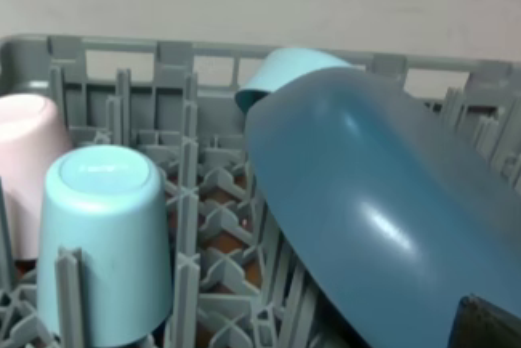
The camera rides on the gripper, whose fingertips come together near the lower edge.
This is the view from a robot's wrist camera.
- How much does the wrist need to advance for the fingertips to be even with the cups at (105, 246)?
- 12.6 cm
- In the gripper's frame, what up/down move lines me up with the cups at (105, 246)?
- 6.5 cm down
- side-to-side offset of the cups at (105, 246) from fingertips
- 3.8 cm left
